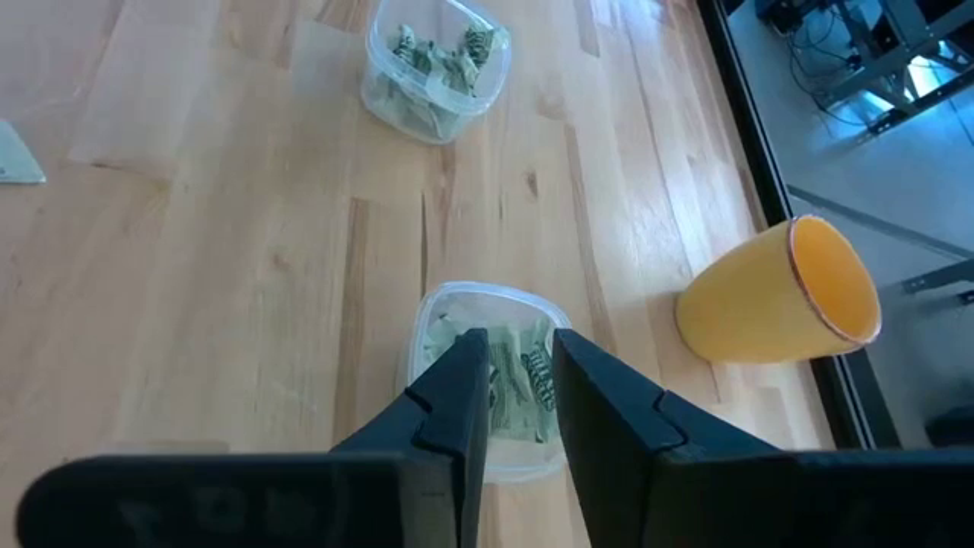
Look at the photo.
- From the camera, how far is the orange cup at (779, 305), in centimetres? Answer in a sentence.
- In this image, the depth of the orange cup at (779, 305) is roughly 29.2 cm.
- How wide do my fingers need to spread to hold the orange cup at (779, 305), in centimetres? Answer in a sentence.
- In reality, the orange cup at (779, 305) is 8.0 cm wide.
